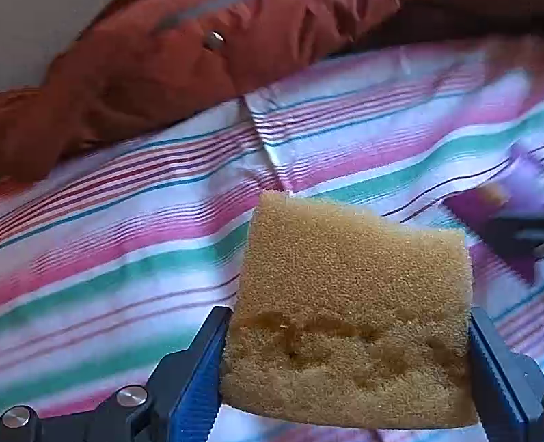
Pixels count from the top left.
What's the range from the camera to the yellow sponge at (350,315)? approx. 0.103 m
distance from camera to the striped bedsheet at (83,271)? approx. 0.215 m
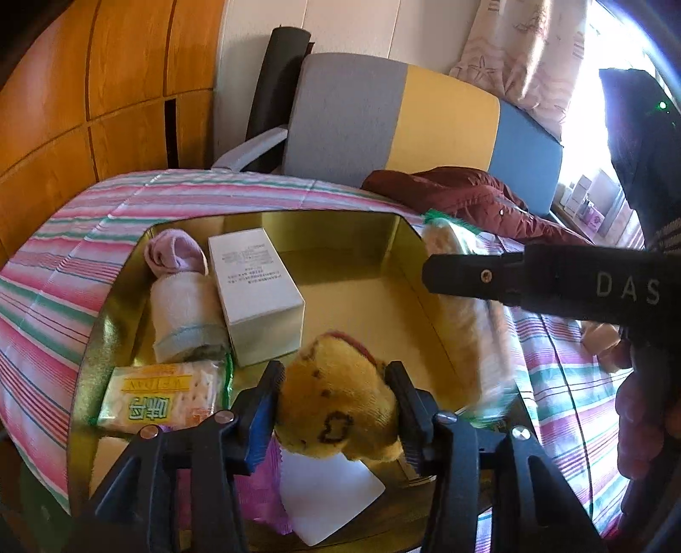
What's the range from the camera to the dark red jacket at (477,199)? approx. 0.357 m
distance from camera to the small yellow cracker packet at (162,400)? approx. 0.119 m
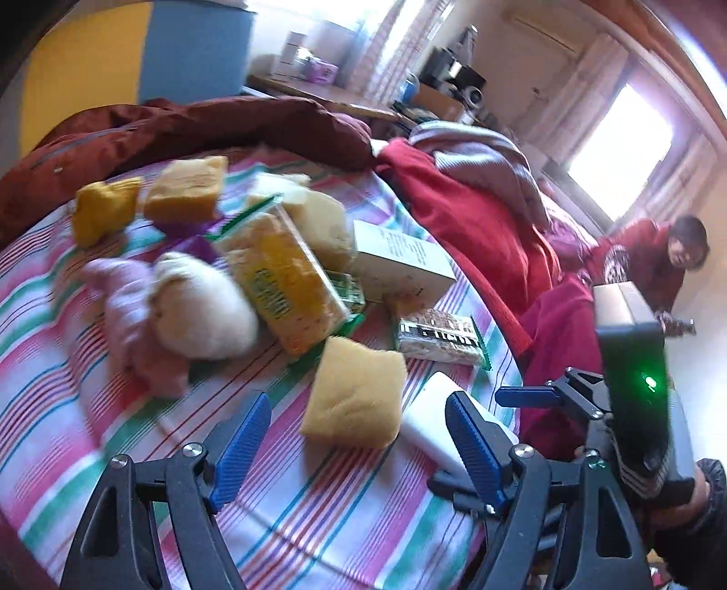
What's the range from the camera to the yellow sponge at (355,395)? approx. 0.149 m
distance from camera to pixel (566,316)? approx. 0.276 m
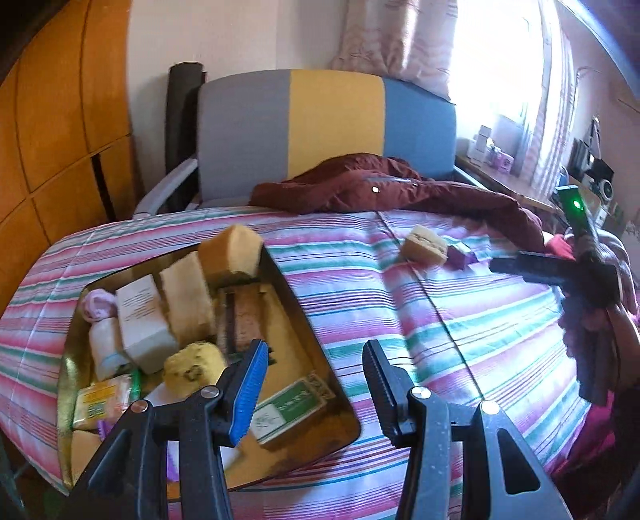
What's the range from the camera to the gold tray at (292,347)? approx. 0.248 m
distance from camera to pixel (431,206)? approx. 0.500 m
